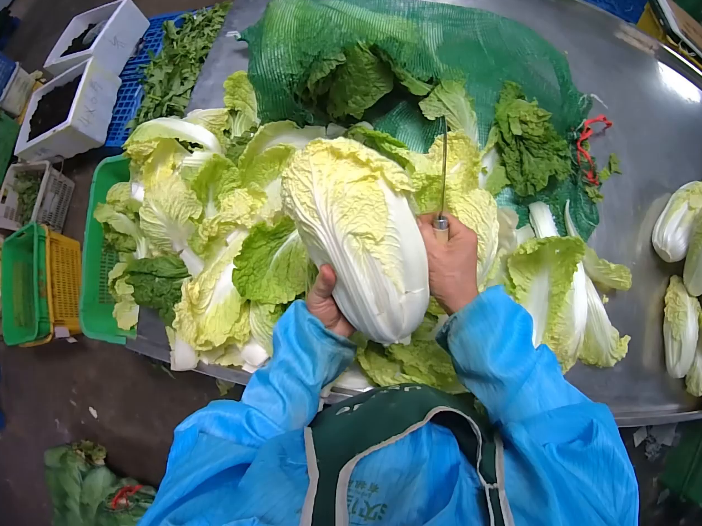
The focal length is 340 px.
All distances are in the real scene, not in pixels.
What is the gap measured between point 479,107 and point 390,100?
181 mm

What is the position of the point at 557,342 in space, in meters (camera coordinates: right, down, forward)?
(0.363, 0.134, 0.505)

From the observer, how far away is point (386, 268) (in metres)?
0.317

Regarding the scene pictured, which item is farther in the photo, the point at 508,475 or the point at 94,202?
the point at 94,202

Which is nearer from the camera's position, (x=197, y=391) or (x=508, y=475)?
(x=508, y=475)

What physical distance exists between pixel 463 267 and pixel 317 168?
18.1 centimetres

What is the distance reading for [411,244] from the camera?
12.60 inches

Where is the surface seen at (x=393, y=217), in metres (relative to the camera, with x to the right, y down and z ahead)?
(0.039, -0.041, 0.308)

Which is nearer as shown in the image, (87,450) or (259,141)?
(259,141)

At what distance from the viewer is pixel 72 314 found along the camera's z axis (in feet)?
3.927

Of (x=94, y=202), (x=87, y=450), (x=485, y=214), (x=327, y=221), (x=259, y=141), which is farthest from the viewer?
(x=87, y=450)

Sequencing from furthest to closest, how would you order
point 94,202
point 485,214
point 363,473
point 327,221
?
point 94,202
point 485,214
point 327,221
point 363,473

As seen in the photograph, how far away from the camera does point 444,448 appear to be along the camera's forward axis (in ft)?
0.864

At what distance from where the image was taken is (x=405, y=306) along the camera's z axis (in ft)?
1.093

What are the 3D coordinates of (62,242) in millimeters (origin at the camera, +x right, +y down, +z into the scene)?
(-1341, -113, 1179)

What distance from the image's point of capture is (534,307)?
52.9 centimetres

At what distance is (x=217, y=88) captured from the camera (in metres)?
0.646

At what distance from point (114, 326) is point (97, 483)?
81.2 centimetres

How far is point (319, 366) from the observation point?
374 millimetres

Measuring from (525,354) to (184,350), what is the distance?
0.526 m

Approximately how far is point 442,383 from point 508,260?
0.223 metres

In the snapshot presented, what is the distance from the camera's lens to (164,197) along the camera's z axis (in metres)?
0.489

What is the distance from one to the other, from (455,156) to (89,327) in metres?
1.052
